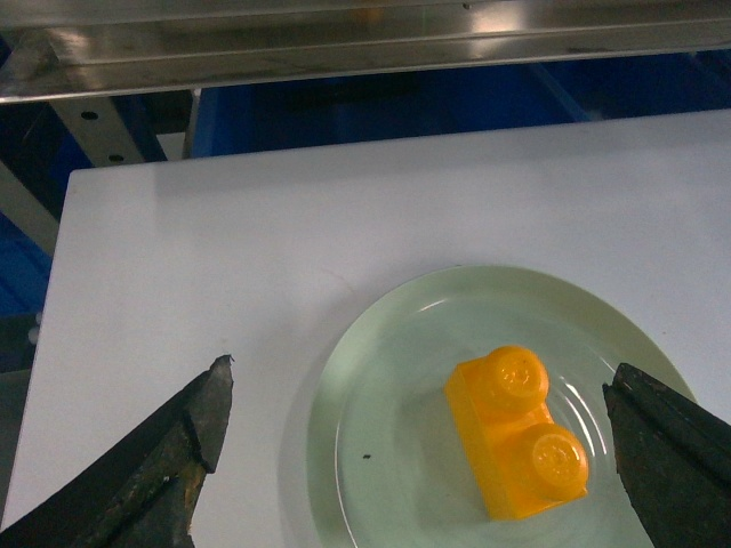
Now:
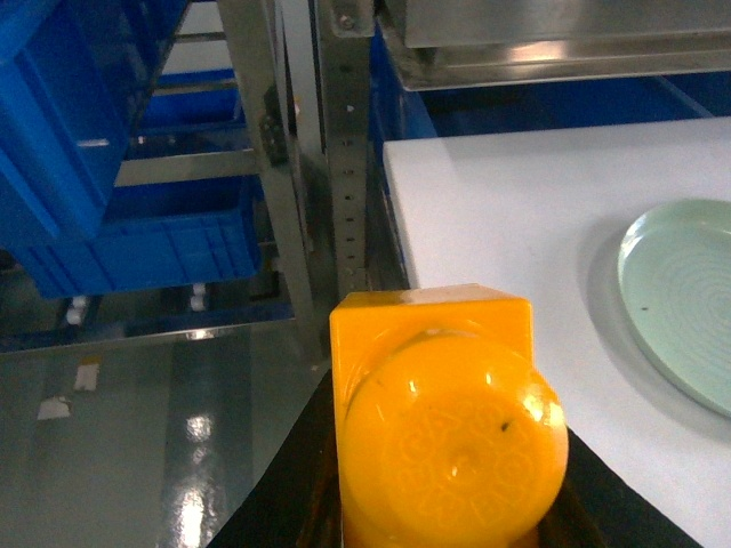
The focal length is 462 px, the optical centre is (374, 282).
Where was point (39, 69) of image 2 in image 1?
out of view
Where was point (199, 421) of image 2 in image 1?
hidden
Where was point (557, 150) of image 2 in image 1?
[319, 180]
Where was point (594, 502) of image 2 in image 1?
on the gripper
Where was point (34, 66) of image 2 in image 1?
out of view
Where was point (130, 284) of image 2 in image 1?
out of view
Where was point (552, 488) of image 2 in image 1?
out of view
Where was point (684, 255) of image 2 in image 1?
[458, 354]
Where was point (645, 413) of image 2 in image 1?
out of view
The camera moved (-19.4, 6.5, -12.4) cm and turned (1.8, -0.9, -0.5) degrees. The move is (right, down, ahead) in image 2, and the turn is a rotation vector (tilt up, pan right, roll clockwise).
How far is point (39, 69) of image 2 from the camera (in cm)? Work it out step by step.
Match in image 1: out of view, so can't triangulate
Depth by eye ≈ 33.0 cm
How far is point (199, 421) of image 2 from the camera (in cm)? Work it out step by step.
Match in image 1: hidden, so can't triangulate
Depth by eye ≈ 99.2 cm
